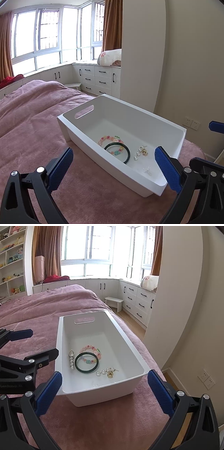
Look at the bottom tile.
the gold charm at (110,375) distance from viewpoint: 291 mm.
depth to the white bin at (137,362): 220 mm.
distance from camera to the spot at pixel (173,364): 895 mm.
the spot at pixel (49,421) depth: 151 mm.
